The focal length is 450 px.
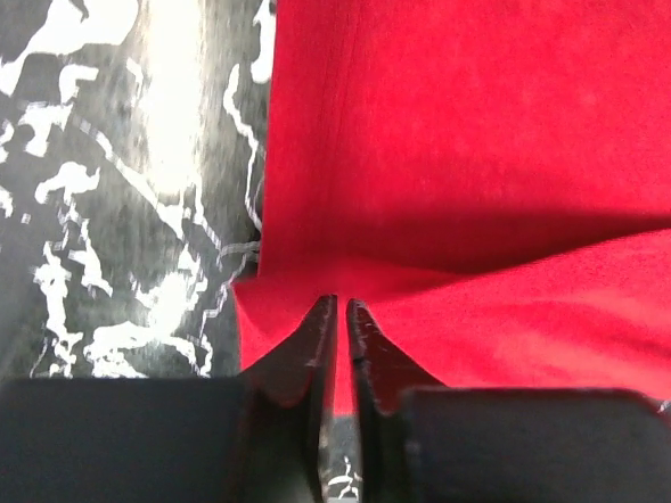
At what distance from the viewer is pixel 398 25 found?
0.412 ft

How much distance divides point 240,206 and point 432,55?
3.25 inches

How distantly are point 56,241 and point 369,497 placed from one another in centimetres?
15.0

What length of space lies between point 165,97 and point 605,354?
22.7cm

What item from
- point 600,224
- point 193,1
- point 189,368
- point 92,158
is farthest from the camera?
point 189,368

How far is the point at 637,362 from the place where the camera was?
22.4 centimetres

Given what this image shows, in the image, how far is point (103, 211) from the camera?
16.0 centimetres

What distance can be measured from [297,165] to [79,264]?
95 millimetres

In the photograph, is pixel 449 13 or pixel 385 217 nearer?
pixel 449 13

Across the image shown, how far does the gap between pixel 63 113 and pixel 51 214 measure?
4.0 centimetres

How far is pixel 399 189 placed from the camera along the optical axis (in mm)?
159

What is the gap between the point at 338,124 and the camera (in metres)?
0.143

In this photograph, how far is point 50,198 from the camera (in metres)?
0.155

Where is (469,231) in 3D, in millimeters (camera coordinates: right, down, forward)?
(53, -8, 173)

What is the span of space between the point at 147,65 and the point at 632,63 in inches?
5.90

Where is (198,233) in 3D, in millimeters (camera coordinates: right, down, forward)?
(-51, -7, 169)

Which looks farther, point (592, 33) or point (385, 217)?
point (385, 217)

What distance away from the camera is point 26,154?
0.476ft

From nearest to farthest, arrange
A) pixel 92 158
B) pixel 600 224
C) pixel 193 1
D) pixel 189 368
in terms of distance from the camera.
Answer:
pixel 193 1
pixel 92 158
pixel 600 224
pixel 189 368

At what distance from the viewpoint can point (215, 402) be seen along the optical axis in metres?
0.033

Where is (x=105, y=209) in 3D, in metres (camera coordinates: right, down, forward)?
(-0.082, -0.015, 0.160)

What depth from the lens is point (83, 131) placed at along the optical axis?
0.466 feet
